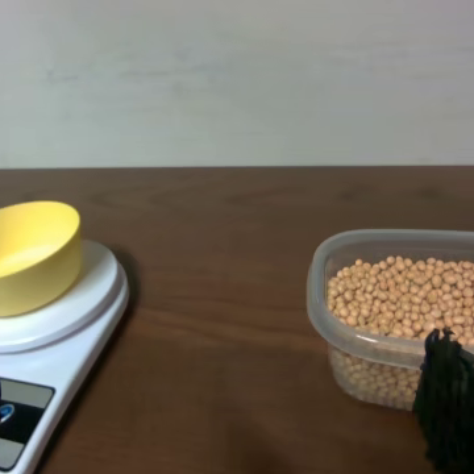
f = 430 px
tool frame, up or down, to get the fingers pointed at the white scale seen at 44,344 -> down
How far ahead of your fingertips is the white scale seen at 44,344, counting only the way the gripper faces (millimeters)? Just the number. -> 174
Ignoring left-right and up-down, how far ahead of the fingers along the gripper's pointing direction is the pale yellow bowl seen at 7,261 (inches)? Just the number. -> 10.4
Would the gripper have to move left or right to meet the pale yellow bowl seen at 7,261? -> left
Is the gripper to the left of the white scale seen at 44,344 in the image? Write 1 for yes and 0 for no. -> 0
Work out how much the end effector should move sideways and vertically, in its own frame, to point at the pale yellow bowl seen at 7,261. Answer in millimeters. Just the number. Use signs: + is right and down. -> (-174, 109)
